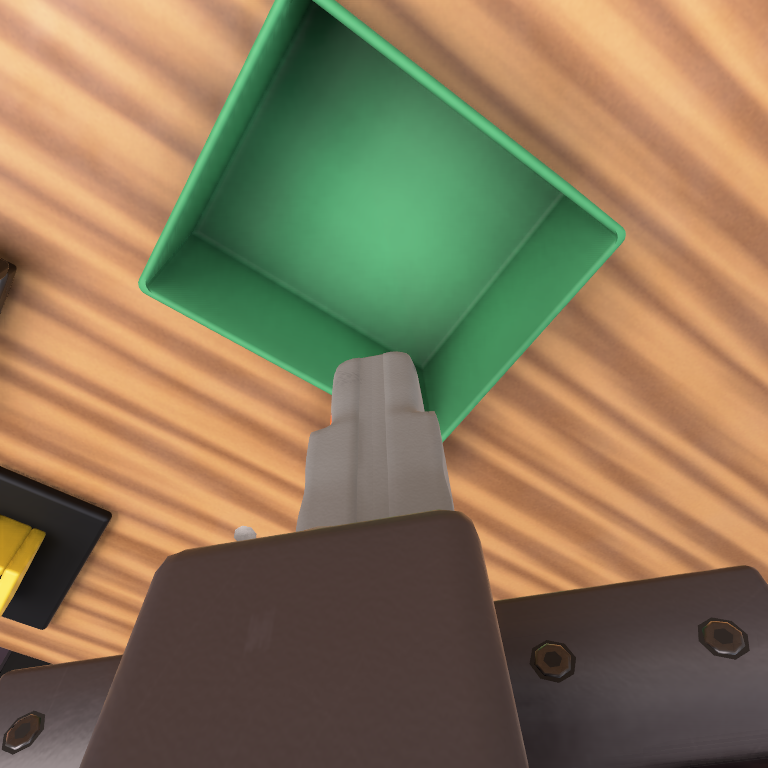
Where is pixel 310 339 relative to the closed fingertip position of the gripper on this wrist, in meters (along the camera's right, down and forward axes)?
(-0.030, -0.023, 0.089)

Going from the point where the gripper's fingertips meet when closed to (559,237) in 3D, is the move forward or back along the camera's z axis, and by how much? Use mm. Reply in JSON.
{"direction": "forward", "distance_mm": 77}

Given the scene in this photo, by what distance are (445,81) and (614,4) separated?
66 mm

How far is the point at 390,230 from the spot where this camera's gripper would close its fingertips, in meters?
0.123

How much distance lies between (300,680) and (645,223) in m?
0.266

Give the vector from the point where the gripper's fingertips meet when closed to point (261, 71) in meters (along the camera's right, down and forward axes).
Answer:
(-0.039, -0.104, 0.031)

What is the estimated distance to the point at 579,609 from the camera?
0.068m

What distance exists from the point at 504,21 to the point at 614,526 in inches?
10.93

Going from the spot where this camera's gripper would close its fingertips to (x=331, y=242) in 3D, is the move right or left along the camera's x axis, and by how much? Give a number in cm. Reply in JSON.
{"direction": "left", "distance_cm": 2.3}

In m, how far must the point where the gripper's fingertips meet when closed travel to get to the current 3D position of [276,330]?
0.092

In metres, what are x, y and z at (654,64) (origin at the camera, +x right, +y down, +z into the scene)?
(0.105, -0.124, 0.229)

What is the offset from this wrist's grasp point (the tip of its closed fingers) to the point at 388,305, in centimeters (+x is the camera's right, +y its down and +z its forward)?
(0.3, -4.1, 11.8)

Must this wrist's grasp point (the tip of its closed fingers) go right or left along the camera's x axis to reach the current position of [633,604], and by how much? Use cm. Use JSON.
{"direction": "right", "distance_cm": 2.9}

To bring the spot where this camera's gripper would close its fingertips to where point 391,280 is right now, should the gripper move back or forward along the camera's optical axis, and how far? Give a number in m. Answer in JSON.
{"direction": "forward", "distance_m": 0.112}

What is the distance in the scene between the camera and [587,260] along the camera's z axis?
0.208 metres

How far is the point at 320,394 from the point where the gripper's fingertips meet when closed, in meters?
0.150

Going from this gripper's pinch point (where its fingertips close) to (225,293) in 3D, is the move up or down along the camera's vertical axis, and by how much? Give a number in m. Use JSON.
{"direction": "up", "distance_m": 0.040}

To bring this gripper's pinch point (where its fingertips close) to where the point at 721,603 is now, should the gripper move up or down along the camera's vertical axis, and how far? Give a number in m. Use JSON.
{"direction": "down", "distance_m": 0.020}

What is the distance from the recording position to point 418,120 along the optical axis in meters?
0.235

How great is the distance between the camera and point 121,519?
348 mm
